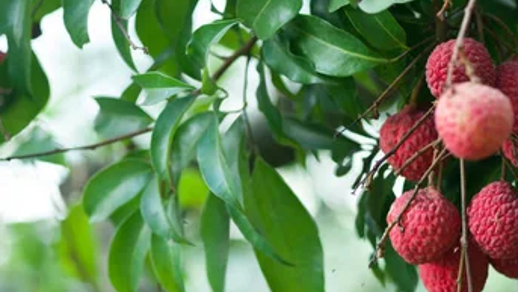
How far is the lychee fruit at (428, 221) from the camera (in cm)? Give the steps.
Opposite edges: (423, 188), (423, 264)
Actual span ~ 3.4 cm
Apparent span = 264 - 188 = 76 px
Focal length ~ 2360 px
Distance = focal length * actual span / apparent span = 2360 * 3.4 / 76 = 105.6 cm
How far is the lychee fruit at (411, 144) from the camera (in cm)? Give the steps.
Opposite edges: (408, 107), (408, 180)
Actual span ~ 3.3 cm
Apparent span = 180 - 107 = 73 px
Distance = focal length * actual span / apparent span = 2360 * 3.3 / 73 = 106.7 cm
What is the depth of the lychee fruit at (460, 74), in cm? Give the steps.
Opposite edges: (425, 79), (494, 65)
Actual span ~ 3.0 cm
Apparent span = sqrt((494 - 425)**2 + (79 - 65)**2) = 70 px
Distance = focal length * actual span / apparent span = 2360 * 3.0 / 70 = 101.1 cm
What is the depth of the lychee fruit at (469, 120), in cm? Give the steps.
Opposite edges: (434, 118), (513, 118)
Actual span ~ 3.0 cm
Apparent span = 513 - 434 = 79 px
Distance = focal length * actual span / apparent span = 2360 * 3.0 / 79 = 89.6 cm
